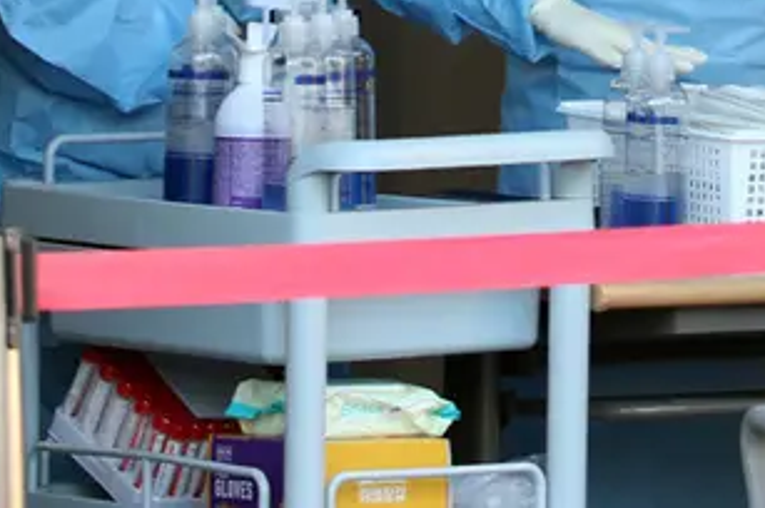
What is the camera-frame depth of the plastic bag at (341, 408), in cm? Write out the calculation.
Edges: (225, 408), (459, 411)
True span across the line of sight ≈ 23.7 cm
Span in the image = √((459 − 225)² + (411 − 408)²) = 234 px
Focal length ≈ 5910 px
Depth = focal length × true span / span in the image = 5910 × 23.7 / 234 = 598.6 cm
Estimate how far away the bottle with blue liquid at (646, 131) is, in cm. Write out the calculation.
Edges: (642, 34), (641, 227)
True span across the line of sight ≈ 20.7 cm
Span in the image = √((642 − 641)² + (227 − 34)²) = 193 px
Depth = focal length × true span / span in the image = 5910 × 20.7 / 193 = 633.9 cm
